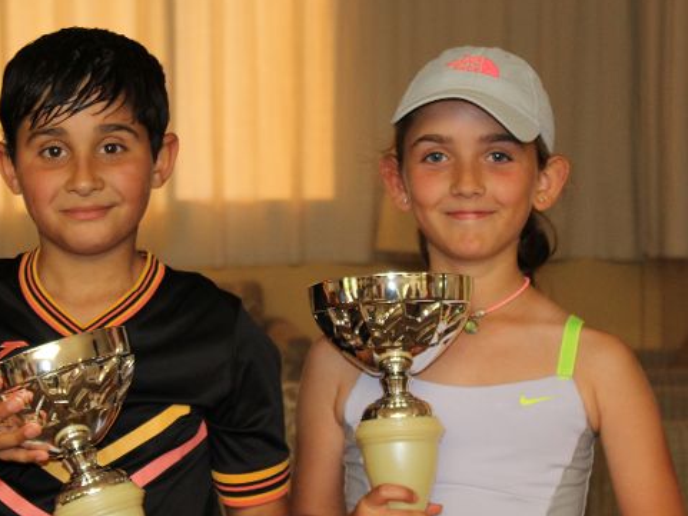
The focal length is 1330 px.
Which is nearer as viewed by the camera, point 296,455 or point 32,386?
point 32,386

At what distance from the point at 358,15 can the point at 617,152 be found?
1.39 meters

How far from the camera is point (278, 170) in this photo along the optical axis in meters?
6.34

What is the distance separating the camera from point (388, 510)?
1.35 meters

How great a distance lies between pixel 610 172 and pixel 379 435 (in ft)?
17.2

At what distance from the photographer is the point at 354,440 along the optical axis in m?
1.59

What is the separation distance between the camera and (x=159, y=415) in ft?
4.73

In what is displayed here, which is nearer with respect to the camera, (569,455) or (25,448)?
(25,448)

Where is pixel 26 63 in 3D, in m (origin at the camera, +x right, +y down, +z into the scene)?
(-0.35, -0.22, 1.47)

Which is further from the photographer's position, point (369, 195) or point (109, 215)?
point (369, 195)

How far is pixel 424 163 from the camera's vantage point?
1.61 m

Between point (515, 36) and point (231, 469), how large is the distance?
16.9 feet

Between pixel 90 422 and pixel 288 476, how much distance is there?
33cm

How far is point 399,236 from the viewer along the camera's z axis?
5.77 meters

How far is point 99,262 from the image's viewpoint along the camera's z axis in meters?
1.51

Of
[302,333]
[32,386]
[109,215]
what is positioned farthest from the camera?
[302,333]

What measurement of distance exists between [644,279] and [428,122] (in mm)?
5211

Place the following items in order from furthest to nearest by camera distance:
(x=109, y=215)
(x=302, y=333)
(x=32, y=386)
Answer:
(x=302, y=333)
(x=109, y=215)
(x=32, y=386)

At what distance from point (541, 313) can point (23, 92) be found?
0.67 metres

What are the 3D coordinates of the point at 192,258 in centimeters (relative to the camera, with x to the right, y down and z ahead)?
(-72, 0, 630)

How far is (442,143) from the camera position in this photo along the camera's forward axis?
1.61 meters

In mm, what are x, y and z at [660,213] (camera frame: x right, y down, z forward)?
(1455, -204, 6237)

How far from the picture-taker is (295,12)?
20.8 feet
